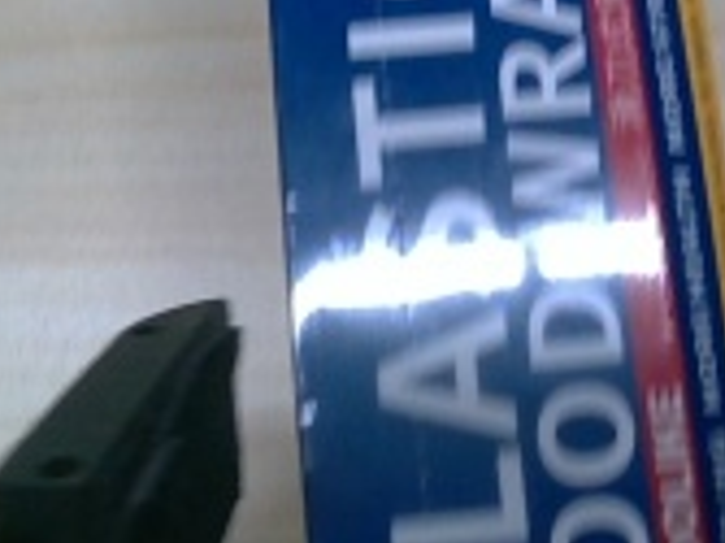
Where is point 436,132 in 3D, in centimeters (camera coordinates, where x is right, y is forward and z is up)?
(0.8, 10.0, 1.5)

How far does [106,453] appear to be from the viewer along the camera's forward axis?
7.1cm

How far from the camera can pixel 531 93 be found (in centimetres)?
10.1

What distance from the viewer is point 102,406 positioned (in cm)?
7.8

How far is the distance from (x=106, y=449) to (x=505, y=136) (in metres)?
0.053

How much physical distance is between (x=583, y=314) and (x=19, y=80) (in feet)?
0.340

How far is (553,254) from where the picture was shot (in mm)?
97

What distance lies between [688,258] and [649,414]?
1.7cm

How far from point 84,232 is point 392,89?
70mm

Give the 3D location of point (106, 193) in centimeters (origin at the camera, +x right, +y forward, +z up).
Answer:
(-4.0, 15.3, 1.2)

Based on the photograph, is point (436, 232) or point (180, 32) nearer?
point (436, 232)

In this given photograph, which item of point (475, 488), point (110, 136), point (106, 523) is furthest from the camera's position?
point (110, 136)

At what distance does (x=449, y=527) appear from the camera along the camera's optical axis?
91 millimetres

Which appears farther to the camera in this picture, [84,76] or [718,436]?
[84,76]

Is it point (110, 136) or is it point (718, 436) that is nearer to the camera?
point (718, 436)

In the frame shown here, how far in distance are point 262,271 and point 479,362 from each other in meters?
0.064

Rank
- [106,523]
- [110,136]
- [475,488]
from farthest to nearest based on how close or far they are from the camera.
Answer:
[110,136], [475,488], [106,523]

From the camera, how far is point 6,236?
15.0 centimetres

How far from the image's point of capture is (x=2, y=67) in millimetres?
156

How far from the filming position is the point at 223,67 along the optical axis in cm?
15.8

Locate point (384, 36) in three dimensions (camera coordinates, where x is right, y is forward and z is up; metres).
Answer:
(0.003, 0.103, 0.025)

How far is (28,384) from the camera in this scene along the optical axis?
0.146 m
